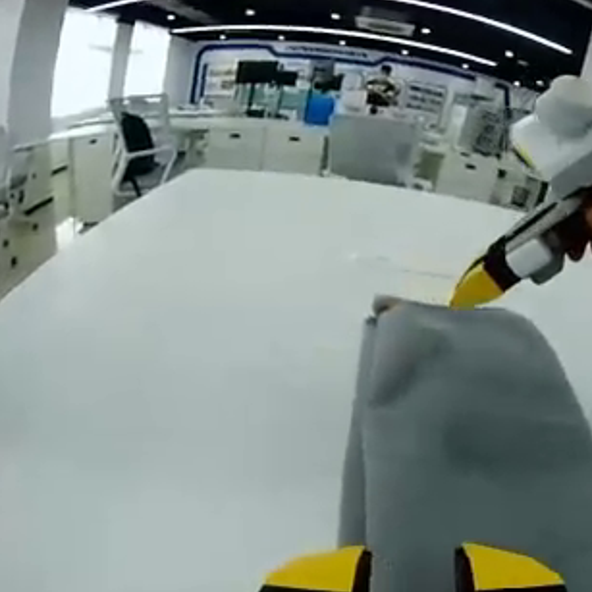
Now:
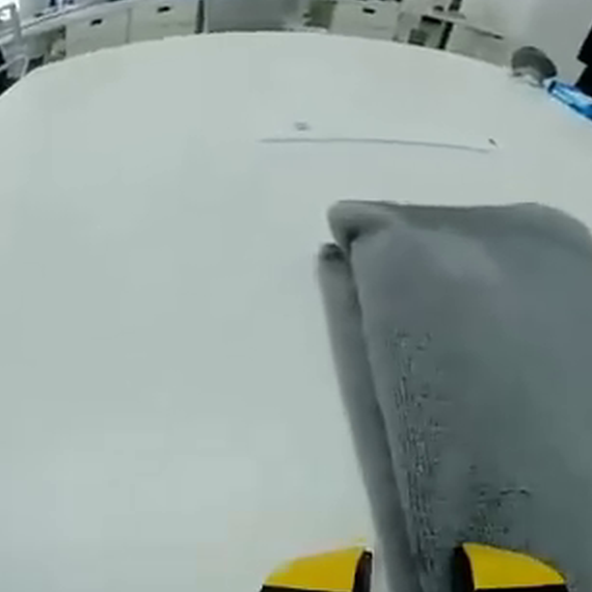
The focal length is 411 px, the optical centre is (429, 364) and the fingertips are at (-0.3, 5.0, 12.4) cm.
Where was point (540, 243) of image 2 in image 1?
[500, 329]
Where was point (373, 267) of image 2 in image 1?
[385, 331]
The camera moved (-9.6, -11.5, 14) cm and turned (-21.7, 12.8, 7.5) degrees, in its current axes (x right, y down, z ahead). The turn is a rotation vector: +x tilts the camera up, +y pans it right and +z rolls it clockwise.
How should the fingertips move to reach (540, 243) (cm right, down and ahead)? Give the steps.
Match in image 1: (500, 329)
Lens distortion: small
Corrected for the turn = (500, 329) rotated by (21.7, -12.8, -7.5) degrees = (393, 156)
Parallax in x = 393 - 540 = -147 px
Pixels from centre = 393 - 429 = -36 px
Depth = (focal length · move right - pixels from centre · move ahead) / parallax = (411 · (-9.6) - (-36) · 14) / (-147) = (-3945.6 - (-504)) / (-147) = -3441.6 / (-147) = 23.4 cm
Right of the camera ≈ 6.8 cm
Down from the camera ≈ -7.3 cm
Offset = (right, down, depth) - fingertips = (6.8, -7.3, 23.4) - (-0.3, 5.0, 12.4) = (7.1, -12.3, 11.0) cm
Would the fingertips close on that exact spot? no
